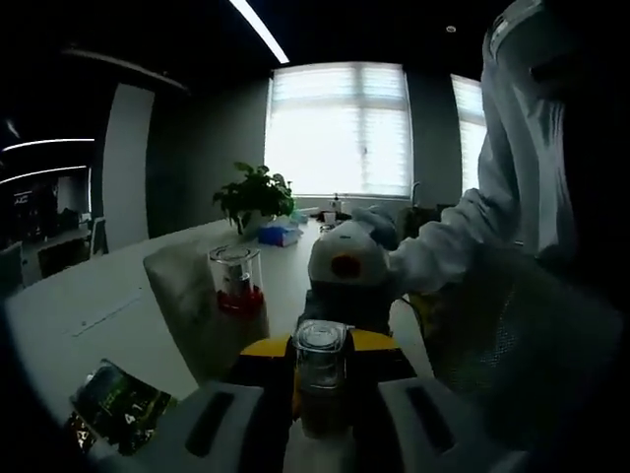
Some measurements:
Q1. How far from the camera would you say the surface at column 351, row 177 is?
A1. approximately 2316 millimetres

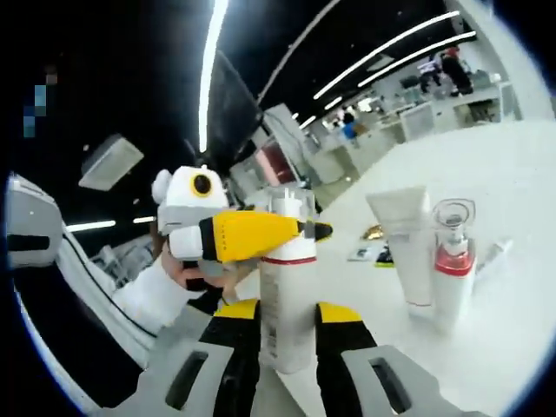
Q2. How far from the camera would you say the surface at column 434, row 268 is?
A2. approximately 120 millimetres

